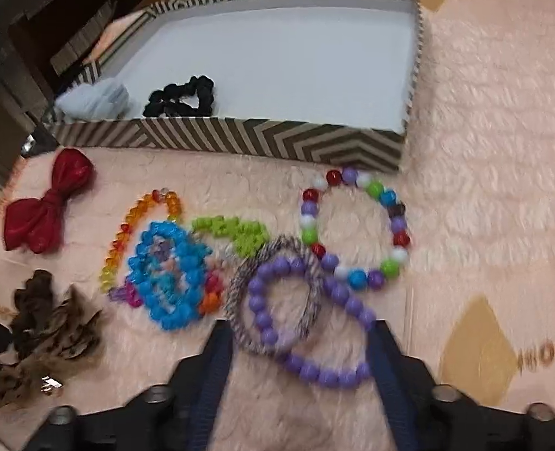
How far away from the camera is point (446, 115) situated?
20.5cm

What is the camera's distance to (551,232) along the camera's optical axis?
0.150 meters

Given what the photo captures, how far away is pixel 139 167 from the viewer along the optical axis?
0.243 m

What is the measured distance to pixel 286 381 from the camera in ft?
0.488

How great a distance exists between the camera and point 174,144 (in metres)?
0.233

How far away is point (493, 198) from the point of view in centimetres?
16.9

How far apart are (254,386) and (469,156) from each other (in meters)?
0.186

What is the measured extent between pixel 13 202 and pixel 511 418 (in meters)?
0.352

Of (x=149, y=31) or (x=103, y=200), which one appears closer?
(x=103, y=200)

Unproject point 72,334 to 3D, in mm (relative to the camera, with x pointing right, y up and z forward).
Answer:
(-128, -65, 172)

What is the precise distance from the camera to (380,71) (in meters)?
0.234

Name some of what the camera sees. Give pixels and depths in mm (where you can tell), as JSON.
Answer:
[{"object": "blue bracelet", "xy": [169, 280]}, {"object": "striped box", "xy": [237, 138], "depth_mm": 203}, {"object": "black scrunchie", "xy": [183, 97]}, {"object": "multicoloured bead bracelet", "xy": [357, 228]}, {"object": "pink tablecloth", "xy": [537, 184], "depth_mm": 166}, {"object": "orange bead bracelet", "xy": [134, 233]}]

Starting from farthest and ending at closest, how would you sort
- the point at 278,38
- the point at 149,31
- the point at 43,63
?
the point at 43,63
the point at 149,31
the point at 278,38

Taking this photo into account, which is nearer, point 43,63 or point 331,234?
point 331,234

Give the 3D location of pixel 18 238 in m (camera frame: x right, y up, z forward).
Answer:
(-0.218, -0.008, 0.221)

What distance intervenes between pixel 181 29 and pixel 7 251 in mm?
315

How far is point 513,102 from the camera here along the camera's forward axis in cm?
20.0

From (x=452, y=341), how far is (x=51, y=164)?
0.367 meters
